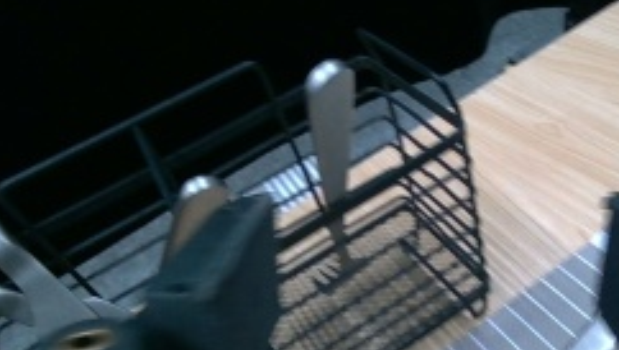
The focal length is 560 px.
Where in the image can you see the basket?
(367, 226)

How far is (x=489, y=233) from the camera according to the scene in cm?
32.0

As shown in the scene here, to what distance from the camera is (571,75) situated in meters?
0.404

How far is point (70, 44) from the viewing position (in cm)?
92.6

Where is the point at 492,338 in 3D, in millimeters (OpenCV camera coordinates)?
(94, 84, 270)

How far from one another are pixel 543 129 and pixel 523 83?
0.196 feet

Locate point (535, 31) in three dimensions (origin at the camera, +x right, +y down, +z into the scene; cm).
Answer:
(61.3, -39.0, 145.7)

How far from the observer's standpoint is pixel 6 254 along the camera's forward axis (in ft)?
0.748

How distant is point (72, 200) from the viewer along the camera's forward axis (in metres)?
1.050

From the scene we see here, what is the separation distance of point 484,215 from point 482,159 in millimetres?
52

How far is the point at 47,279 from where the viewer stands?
0.234 m

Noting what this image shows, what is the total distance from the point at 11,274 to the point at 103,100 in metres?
0.807

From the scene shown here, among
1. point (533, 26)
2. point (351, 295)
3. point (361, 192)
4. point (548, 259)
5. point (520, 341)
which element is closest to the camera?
point (361, 192)

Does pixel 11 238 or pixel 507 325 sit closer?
pixel 11 238

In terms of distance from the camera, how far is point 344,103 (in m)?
0.144

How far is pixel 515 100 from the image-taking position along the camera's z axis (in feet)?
1.323

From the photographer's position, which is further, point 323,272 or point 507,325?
point 323,272

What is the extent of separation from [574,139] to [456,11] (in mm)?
959
